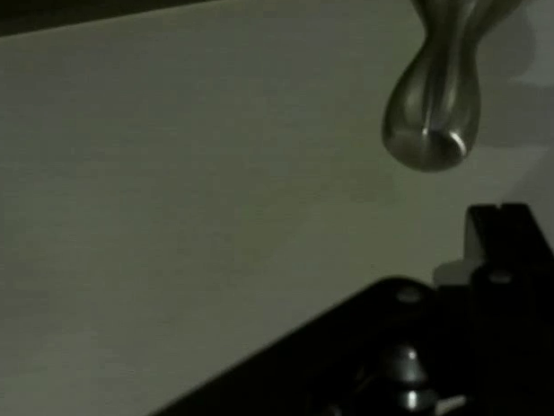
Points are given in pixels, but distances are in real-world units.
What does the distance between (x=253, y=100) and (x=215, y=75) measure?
1.12 inches

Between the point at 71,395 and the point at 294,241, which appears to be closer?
the point at 294,241

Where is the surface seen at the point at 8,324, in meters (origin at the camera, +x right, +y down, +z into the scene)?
(-0.155, 0.068, 0.421)

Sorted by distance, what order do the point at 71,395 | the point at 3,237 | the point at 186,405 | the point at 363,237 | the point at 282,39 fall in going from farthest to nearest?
1. the point at 3,237
2. the point at 71,395
3. the point at 282,39
4. the point at 363,237
5. the point at 186,405

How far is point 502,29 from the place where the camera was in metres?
0.32

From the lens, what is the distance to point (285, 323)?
1.160ft

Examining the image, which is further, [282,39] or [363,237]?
[282,39]

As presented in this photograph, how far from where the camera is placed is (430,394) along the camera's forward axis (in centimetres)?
12.3

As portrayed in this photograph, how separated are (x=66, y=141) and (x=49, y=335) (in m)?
0.11

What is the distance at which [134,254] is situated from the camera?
1.288 feet

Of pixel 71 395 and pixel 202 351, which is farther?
pixel 71 395

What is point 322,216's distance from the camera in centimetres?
35.1

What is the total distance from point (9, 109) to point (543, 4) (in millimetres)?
322

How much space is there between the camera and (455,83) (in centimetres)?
20.4

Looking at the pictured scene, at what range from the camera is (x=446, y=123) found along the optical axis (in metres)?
0.20

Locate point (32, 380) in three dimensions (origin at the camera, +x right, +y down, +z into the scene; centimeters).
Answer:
(-13.7, 9.9, 41.0)

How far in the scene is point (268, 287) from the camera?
359mm

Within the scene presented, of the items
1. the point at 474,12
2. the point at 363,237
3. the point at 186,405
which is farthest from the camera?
the point at 363,237

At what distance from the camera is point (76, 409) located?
397 millimetres

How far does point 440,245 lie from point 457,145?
0.449 ft

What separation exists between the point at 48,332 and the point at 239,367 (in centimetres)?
33.2

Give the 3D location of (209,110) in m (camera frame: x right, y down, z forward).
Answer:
(-0.037, -0.056, 0.382)

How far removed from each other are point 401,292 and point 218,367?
26.1cm
